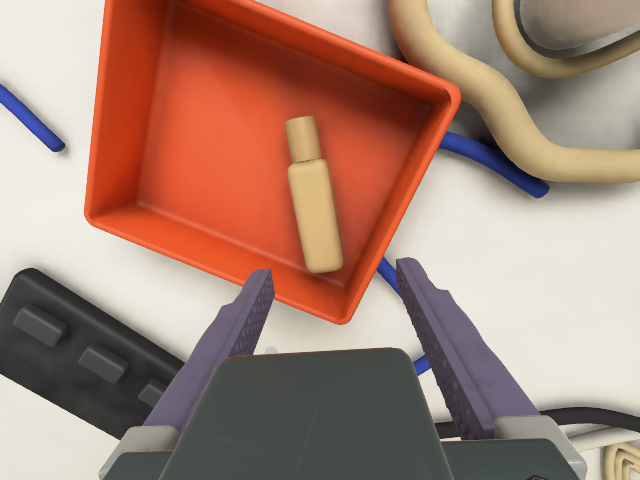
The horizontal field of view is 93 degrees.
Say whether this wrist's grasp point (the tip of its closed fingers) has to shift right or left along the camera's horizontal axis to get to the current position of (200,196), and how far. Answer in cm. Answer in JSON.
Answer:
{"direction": "left", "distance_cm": 11.4}

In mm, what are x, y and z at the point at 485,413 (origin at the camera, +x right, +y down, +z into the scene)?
(39, 40, 71)

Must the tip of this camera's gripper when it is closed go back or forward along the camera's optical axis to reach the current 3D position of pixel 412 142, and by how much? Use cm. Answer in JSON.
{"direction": "forward", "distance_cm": 6.7}

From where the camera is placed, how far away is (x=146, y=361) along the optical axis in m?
0.321

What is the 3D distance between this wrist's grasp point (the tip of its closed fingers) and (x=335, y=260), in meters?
0.071

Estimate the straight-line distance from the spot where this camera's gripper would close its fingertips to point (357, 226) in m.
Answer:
0.104

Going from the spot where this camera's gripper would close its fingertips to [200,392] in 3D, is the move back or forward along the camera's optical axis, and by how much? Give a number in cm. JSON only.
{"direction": "back", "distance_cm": 8.1}

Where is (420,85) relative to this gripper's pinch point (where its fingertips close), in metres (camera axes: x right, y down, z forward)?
(0.053, -0.114, 0.016)

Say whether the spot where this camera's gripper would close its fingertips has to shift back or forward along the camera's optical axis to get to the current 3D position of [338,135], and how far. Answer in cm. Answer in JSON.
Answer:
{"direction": "forward", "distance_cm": 7.4}

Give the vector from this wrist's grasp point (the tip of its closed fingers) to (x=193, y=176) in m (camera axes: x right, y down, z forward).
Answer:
(-0.119, -0.076, 0.099)

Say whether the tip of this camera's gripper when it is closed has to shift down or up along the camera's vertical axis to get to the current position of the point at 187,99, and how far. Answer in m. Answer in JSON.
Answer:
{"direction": "up", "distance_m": 0.134}

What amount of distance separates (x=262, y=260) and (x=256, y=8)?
0.594 feet

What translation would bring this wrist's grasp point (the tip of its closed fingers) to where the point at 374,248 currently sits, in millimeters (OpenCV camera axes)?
(33, -14, 56)

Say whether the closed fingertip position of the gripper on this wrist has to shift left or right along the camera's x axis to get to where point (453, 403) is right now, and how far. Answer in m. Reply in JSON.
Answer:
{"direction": "right", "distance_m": 0.029}

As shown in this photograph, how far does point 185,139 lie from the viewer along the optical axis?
25.6 centimetres

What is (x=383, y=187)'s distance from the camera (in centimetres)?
25.0

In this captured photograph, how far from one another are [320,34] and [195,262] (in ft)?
0.576

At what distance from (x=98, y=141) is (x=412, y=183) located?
216 mm

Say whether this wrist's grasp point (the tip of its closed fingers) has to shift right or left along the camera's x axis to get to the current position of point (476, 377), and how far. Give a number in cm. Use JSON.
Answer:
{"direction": "right", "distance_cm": 3.4}

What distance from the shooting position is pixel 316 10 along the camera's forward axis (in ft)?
0.758
